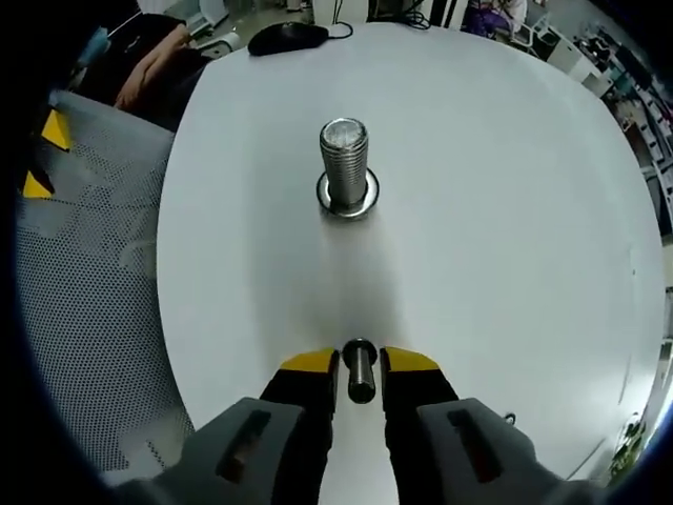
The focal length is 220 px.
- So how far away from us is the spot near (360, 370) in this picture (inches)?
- approximately 3.2 inches
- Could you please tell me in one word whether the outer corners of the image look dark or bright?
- Dark
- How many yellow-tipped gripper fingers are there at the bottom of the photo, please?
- There are two yellow-tipped gripper fingers at the bottom of the photo.
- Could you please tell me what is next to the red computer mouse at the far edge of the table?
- The computer mouse at the far edge of the table is actually black, and a black cable runs from it.
